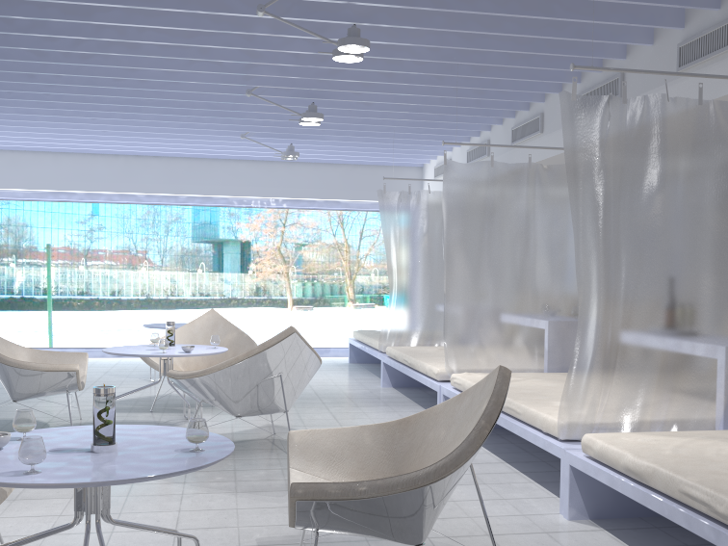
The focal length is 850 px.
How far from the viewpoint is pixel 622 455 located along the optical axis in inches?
126

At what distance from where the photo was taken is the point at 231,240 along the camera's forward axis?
40.6 ft

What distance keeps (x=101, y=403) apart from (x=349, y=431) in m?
1.04

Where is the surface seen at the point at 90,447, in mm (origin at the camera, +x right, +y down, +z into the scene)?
(-806, 514, 2522)

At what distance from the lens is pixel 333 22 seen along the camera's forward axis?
4821 mm

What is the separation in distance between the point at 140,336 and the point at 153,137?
13.1 ft

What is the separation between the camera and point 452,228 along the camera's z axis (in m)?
5.88

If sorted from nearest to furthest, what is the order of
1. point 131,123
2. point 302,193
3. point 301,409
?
point 301,409, point 131,123, point 302,193

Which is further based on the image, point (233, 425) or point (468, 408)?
point (233, 425)

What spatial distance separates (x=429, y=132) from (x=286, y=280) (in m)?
4.64

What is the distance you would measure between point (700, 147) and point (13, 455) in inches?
121

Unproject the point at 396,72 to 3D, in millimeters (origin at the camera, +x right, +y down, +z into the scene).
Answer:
(237, -1454, 6279)

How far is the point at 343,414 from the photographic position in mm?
6421

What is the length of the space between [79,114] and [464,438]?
629 cm

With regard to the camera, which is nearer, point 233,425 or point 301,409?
point 233,425

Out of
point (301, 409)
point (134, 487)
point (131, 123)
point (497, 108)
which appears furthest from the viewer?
point (131, 123)

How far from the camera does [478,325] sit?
593 centimetres

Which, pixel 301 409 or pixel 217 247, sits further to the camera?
pixel 217 247

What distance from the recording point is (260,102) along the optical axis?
717 cm

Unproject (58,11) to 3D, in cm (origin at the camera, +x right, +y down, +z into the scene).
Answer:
(-171, -146, 490)

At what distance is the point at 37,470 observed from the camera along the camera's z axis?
221cm

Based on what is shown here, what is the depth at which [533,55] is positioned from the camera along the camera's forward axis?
18.8ft

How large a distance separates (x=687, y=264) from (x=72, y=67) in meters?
4.53
